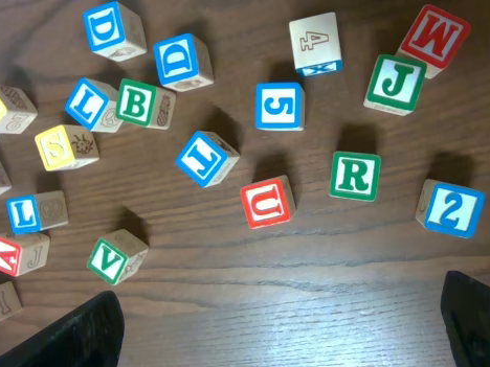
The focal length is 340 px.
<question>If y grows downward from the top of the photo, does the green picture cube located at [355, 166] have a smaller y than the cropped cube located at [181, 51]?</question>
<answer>no</answer>
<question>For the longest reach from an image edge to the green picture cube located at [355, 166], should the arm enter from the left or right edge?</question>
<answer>left</answer>
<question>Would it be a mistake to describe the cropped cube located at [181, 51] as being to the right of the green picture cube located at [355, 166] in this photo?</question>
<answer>yes</answer>
